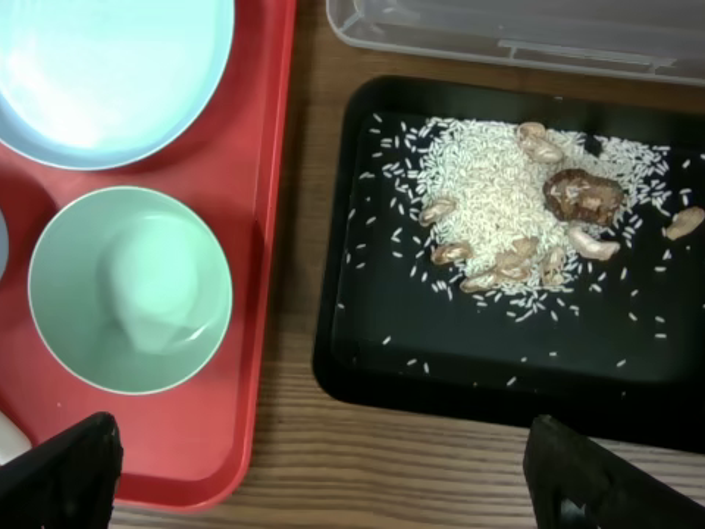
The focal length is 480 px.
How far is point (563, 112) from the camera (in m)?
0.272
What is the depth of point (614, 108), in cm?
26.1
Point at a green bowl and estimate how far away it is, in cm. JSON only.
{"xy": [128, 269], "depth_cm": 31.4}
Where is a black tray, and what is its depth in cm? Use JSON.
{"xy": [696, 396], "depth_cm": 30.1}
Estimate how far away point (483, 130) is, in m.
0.293
